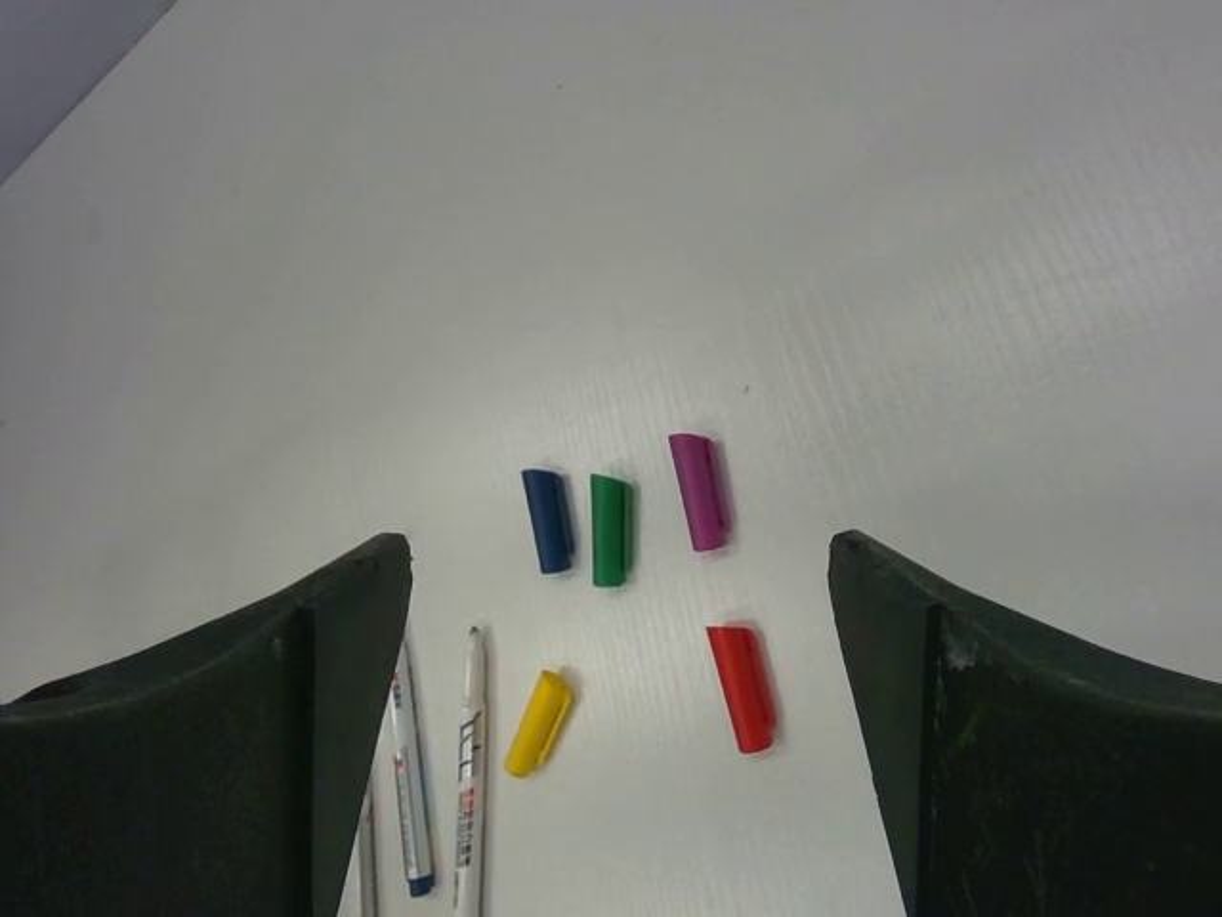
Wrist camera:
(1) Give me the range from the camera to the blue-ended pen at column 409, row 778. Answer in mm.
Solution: Somewhere near 315 mm.
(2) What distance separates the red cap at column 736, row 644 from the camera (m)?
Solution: Approximately 0.247 m.
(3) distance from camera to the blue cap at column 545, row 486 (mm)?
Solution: I'd say 292 mm.
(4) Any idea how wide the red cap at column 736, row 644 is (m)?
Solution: About 0.016 m, judging by the image.
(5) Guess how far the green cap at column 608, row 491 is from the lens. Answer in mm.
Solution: Its depth is about 275 mm.
